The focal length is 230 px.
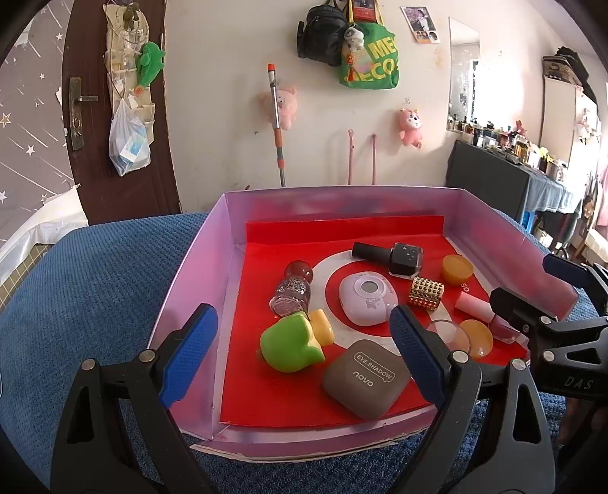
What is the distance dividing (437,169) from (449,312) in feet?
5.004

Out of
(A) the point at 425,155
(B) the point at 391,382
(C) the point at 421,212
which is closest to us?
(B) the point at 391,382

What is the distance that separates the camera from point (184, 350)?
7.4 cm

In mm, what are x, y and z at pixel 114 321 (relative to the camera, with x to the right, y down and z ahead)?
(-184, 77, 166)

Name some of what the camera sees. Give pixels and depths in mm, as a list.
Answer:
- pink box [198, 262]: 159 mm
- glitter bottle [291, 295]: 175 mm
- gold studded cylinder [426, 293]: 177 mm
- lilac compact [367, 298]: 171 mm
- brown eye shadow case [365, 378]: 119 mm
- green toy [291, 344]: 127 mm

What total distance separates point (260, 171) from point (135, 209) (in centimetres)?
72.6

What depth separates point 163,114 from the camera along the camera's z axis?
100.4cm

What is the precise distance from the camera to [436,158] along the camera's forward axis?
4.307ft

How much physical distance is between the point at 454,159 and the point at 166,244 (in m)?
1.663

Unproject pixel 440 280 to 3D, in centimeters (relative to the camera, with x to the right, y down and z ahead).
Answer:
(14.5, 3.9, 21.3)

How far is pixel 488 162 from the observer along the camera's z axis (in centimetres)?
96.8

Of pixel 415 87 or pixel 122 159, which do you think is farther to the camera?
pixel 415 87

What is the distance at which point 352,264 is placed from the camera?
0.794ft

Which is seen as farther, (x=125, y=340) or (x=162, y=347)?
(x=125, y=340)

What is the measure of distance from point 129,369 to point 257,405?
93 mm

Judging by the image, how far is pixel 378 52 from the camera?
0.817 m

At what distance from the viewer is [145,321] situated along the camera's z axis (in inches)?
6.79

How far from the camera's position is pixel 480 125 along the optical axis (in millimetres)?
1140
